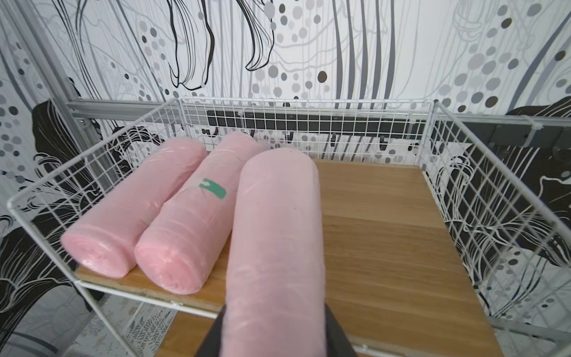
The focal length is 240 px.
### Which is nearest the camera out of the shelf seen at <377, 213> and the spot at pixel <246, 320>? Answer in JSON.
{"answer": "spot at pixel <246, 320>"}

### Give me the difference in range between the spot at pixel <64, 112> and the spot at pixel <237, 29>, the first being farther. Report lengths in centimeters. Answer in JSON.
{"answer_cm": 12.7}

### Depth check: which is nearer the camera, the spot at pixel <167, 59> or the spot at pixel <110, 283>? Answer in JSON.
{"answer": "spot at pixel <110, 283>"}

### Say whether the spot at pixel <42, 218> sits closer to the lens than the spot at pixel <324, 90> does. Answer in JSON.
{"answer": false}

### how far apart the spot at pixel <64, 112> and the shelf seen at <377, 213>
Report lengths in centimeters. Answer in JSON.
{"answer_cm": 65.3}

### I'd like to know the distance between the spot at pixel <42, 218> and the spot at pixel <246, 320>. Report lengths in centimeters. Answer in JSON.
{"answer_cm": 67.0}

